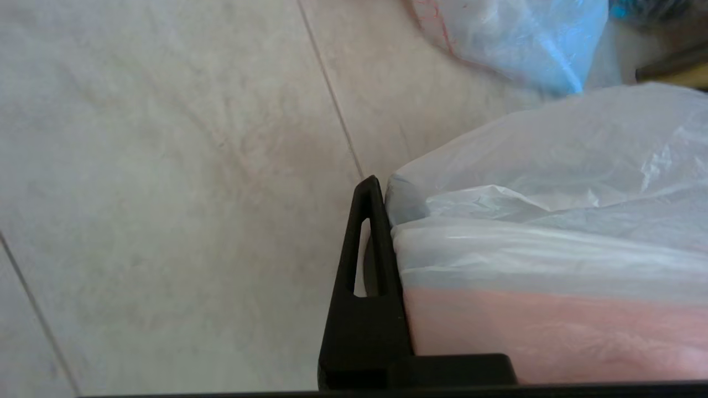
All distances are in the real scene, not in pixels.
Now find how far point (171, 277) is from point (621, 73). A rough figure will do. 0.71 meters
Now find how far point (332, 30) is from point (86, 352). A rough figure will do. 0.38 meters
Now find how far point (623, 77) is from point (239, 46). A rough figure will do. 0.60 meters
Which is nearest the camera out of point (271, 179) and point (621, 73)? point (271, 179)
Does the gap between the lens and point (239, 46) exceed 0.2 meters? (Y/N) Y
Point (86, 352) is it farther from camera than point (332, 30)? (Y/N) N
